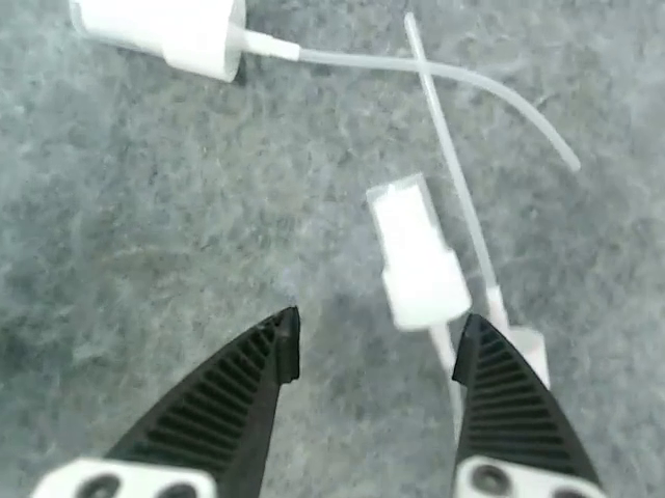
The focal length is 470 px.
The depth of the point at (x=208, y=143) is 14.5 centimeters.
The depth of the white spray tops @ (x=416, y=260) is 14.4 centimeters.
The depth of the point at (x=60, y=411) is 14.2 centimeters.
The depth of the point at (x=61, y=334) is 14.1 centimeters.
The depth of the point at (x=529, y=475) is 7.3 centimeters.
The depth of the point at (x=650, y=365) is 16.9 centimeters.
